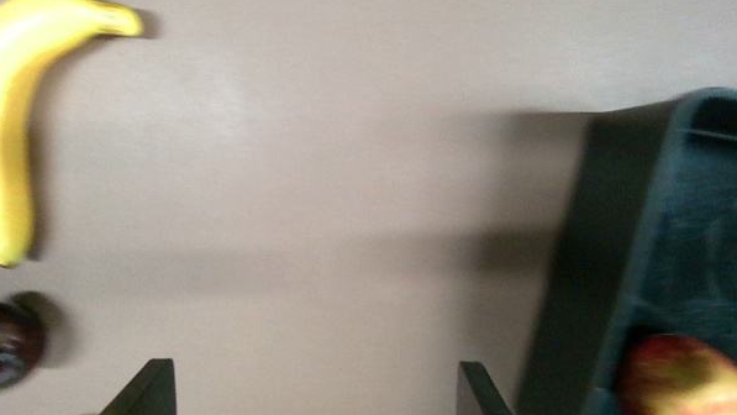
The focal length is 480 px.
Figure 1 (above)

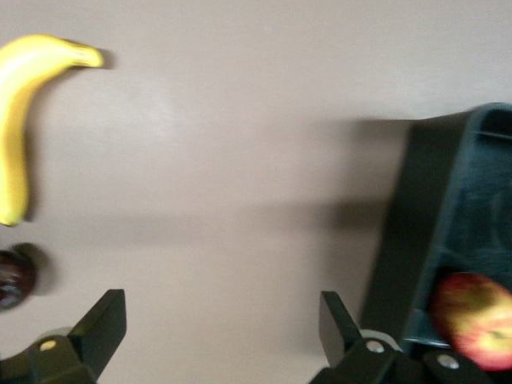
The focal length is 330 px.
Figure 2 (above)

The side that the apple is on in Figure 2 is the right.
